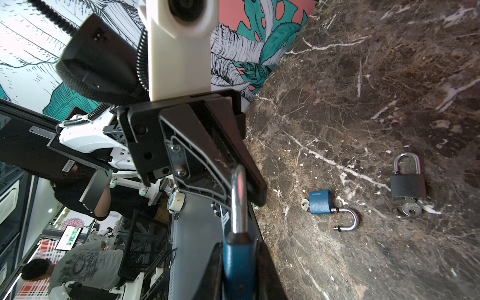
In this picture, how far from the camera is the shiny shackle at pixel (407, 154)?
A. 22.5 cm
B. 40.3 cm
A
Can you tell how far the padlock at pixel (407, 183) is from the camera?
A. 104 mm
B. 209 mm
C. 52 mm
B
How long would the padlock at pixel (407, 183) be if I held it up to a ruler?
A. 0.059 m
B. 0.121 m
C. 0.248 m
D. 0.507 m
A
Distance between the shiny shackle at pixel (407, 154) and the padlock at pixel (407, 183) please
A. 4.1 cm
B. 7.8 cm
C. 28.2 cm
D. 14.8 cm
A
